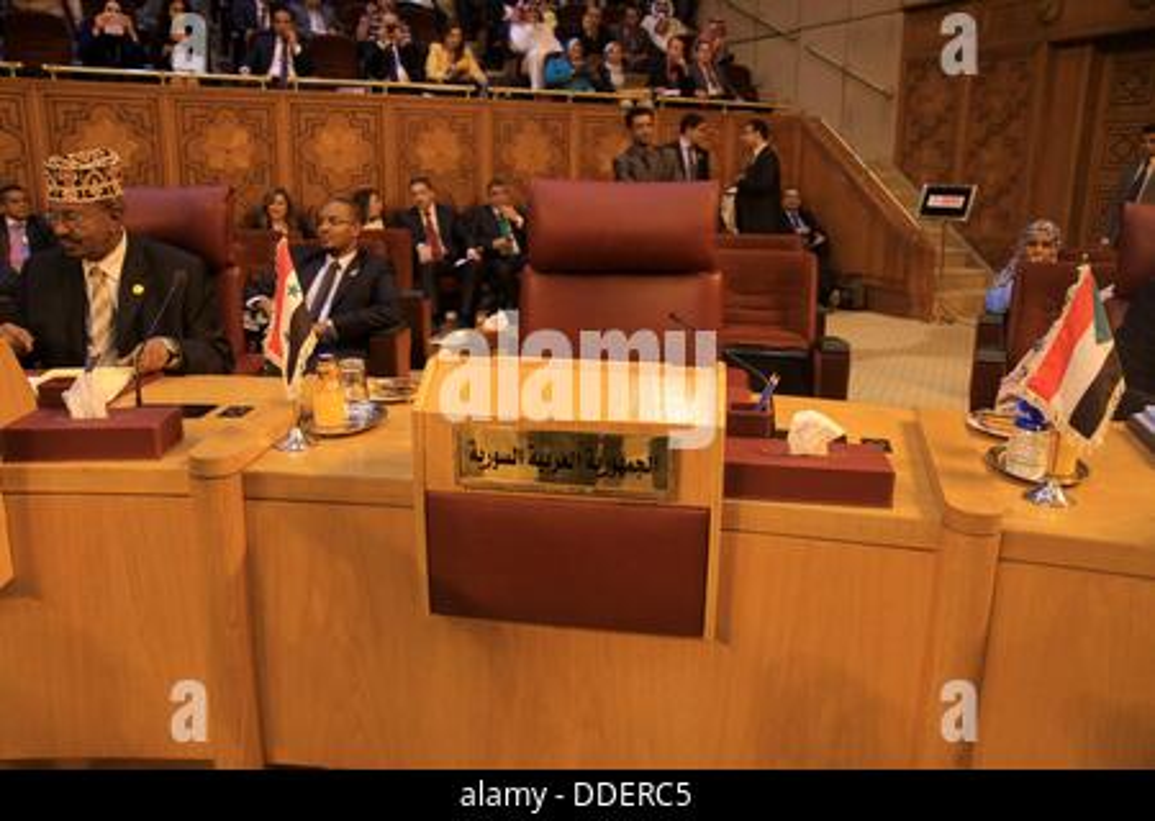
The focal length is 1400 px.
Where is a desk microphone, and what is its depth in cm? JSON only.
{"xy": [155, 321], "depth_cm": 314.9}
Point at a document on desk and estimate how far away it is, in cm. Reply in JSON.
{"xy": [101, 378], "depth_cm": 302.8}
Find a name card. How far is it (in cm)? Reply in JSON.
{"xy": [563, 463], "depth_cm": 238.0}
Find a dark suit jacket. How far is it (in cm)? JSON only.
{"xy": [134, 309], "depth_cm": 375.5}
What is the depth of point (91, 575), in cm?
263.5
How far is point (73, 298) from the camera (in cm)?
377.4
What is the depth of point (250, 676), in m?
2.628
